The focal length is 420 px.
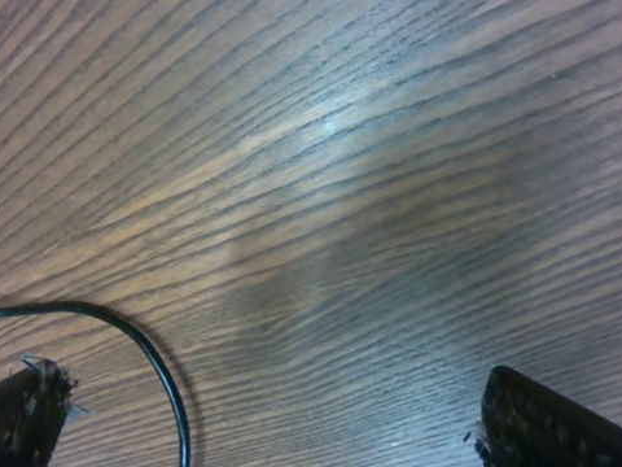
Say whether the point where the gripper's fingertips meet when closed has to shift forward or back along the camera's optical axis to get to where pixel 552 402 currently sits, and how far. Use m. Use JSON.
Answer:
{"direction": "back", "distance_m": 0.017}

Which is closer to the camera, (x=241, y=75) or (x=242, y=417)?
(x=241, y=75)

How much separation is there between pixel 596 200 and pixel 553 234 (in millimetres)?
17

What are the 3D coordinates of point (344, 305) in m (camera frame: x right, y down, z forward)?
(0.013, 0.029, 0.174)

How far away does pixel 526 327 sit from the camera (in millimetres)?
162

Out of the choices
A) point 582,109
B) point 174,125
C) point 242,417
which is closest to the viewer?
point 582,109

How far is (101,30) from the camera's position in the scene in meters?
0.171

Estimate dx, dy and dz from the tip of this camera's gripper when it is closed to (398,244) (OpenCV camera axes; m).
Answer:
(0.040, -0.030, 0.070)

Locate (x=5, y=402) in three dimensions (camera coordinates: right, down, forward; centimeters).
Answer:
(-5.3, 3.0, 6.9)

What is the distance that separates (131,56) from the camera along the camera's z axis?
17.0 cm

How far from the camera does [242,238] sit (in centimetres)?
17.6

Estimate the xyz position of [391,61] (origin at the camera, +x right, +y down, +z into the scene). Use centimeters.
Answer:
(2.9, -6.2, 15.3)

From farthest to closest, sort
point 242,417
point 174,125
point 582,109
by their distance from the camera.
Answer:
point 242,417
point 174,125
point 582,109

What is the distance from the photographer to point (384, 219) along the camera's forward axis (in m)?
0.164

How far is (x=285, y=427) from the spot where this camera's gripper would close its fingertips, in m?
0.109

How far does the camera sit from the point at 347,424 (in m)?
0.184

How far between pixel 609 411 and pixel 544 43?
134mm

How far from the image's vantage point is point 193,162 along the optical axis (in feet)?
0.572

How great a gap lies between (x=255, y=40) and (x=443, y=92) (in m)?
0.073

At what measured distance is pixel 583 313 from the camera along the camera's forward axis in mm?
157

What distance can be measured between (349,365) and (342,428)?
31 mm

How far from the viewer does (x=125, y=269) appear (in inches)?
7.51

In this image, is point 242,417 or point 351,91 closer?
point 351,91

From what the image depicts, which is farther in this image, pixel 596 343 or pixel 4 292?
pixel 4 292

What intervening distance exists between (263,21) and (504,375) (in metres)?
0.142

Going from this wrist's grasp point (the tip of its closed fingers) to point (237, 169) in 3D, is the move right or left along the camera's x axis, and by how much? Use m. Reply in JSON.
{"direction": "left", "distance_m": 0.023}

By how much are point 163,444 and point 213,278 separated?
0.308ft
